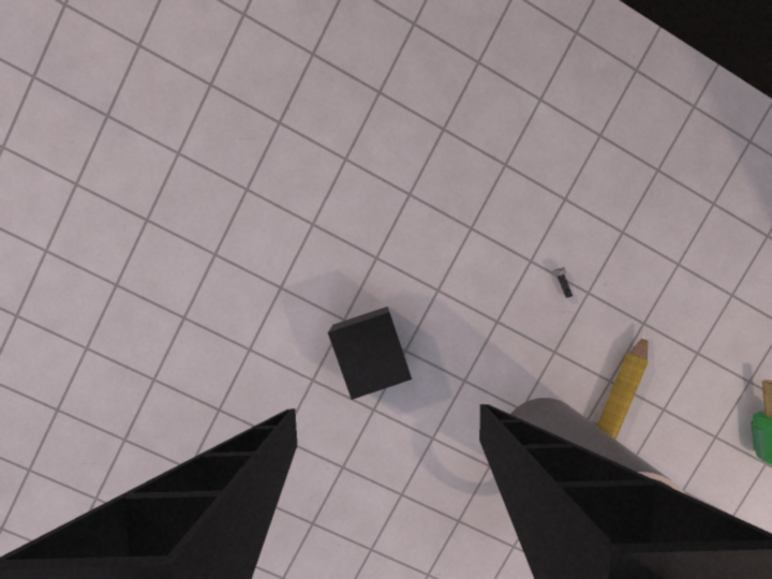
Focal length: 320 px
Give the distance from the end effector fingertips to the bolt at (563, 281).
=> It's 7.9 in.
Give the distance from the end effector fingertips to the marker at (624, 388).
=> It's 9.3 in.
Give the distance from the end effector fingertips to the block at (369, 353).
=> It's 4.1 in.
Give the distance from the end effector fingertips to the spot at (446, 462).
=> It's 7.1 in.
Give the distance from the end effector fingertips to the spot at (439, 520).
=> It's 8.5 in.
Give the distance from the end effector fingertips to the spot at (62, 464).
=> It's 12.2 in.
